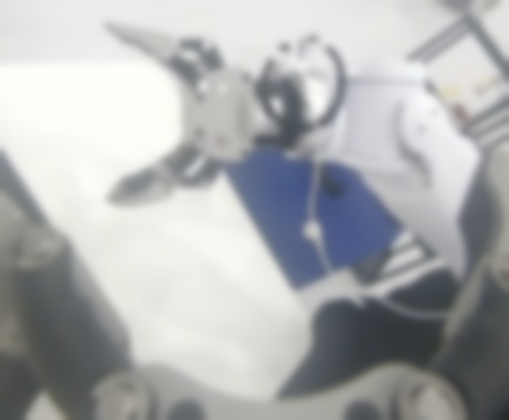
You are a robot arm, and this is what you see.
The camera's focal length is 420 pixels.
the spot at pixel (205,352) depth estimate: 612 millimeters
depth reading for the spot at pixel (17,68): 589 millimeters
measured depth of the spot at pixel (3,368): 83 millimeters
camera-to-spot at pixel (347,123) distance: 352 millimeters
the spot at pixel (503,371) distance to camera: 70 millimeters
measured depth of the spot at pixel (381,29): 4728 millimeters
